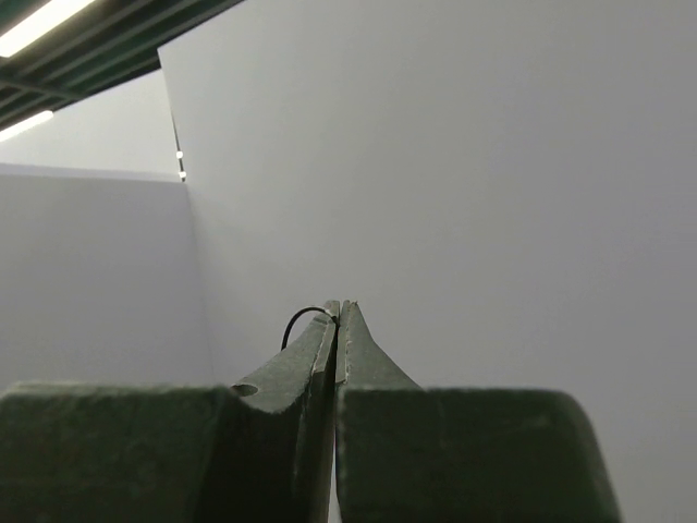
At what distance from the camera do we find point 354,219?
775 millimetres

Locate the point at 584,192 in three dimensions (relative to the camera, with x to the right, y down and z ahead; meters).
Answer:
(0.308, -0.091, 0.575)

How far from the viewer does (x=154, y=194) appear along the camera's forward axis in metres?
0.989

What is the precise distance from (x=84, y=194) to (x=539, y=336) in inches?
35.12

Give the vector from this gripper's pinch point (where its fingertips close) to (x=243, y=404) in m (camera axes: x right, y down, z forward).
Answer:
(-0.005, -0.005, -0.109)

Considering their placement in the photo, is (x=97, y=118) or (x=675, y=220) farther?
(x=97, y=118)

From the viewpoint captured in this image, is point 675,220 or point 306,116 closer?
point 675,220

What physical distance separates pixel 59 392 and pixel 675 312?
68.0cm

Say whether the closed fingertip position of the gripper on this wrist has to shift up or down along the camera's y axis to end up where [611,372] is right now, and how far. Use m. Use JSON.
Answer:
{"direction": "down", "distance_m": 0.140}

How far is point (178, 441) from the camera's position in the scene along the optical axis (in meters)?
0.031

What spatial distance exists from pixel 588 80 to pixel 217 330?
896 millimetres

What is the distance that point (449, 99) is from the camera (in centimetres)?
63.8

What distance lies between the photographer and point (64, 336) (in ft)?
2.661

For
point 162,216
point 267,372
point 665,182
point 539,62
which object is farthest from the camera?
point 162,216

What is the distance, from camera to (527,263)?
0.633 meters

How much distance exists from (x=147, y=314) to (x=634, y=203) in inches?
36.82

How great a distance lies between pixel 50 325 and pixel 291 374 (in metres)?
0.908

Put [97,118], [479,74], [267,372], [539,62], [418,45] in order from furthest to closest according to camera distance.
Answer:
[97,118], [418,45], [479,74], [539,62], [267,372]

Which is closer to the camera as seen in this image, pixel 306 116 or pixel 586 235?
pixel 586 235

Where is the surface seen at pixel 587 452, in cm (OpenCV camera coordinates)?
(1.7, 1.4, 3.1)

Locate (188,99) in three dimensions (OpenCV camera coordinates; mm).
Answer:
(-379, -361, 961)

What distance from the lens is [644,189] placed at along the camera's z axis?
1.762 feet

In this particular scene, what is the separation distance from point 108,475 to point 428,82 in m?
0.696

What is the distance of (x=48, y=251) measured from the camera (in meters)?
0.804

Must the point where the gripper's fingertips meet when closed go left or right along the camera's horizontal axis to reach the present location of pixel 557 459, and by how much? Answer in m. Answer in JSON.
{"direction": "right", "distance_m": 0.020}

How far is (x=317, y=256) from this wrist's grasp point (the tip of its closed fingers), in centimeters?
68.8

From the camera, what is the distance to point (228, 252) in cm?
96.8
